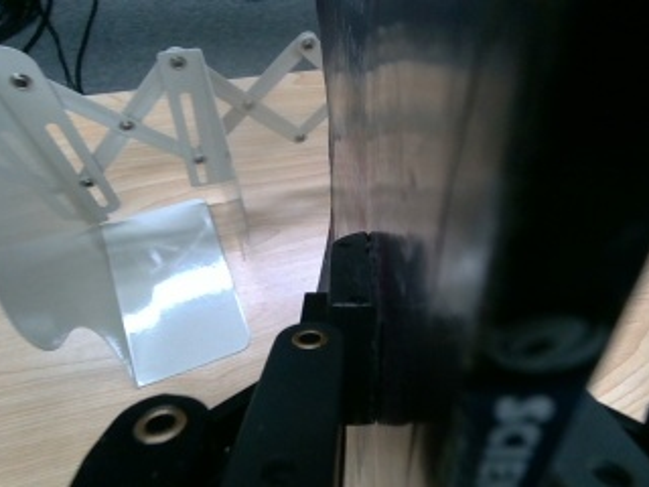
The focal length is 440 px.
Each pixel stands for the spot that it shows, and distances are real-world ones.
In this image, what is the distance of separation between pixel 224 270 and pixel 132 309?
72mm

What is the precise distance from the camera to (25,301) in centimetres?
19.3

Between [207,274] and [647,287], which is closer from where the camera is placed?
[207,274]

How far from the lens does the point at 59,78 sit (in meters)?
1.196

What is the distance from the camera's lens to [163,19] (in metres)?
1.345

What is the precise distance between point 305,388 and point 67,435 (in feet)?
1.004

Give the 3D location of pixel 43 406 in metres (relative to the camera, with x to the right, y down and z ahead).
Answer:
(-0.189, 0.110, 0.302)

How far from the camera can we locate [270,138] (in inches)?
16.34

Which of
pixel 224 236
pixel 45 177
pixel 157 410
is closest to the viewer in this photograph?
pixel 157 410

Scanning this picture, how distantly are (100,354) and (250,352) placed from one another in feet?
0.348

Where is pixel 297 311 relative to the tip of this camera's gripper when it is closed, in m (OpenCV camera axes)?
(-0.035, 0.051, 0.236)

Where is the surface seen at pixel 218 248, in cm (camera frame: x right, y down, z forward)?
(-8.6, 0.4, 36.2)

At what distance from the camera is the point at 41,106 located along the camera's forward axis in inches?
9.70

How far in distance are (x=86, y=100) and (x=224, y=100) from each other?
8.0 centimetres

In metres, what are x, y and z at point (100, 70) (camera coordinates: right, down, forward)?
(-0.617, -0.478, 1.232)

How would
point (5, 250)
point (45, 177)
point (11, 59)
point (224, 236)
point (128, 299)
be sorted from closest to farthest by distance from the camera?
point (5, 250) → point (11, 59) → point (45, 177) → point (128, 299) → point (224, 236)

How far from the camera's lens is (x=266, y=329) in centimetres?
33.9

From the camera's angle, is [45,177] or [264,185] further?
[264,185]

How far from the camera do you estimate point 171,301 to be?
1.114 ft

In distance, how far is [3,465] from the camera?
0.286m

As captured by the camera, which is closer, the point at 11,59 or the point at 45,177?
the point at 11,59

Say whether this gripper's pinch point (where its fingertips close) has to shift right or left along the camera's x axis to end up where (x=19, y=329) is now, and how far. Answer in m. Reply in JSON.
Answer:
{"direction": "left", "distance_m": 0.137}

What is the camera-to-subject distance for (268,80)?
28.9 cm

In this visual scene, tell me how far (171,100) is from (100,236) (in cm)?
13.9

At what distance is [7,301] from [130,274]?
167 millimetres

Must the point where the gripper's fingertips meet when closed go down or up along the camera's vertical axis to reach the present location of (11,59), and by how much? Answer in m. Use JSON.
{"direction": "up", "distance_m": 0.092}

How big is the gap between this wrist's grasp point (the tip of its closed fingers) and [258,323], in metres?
0.246
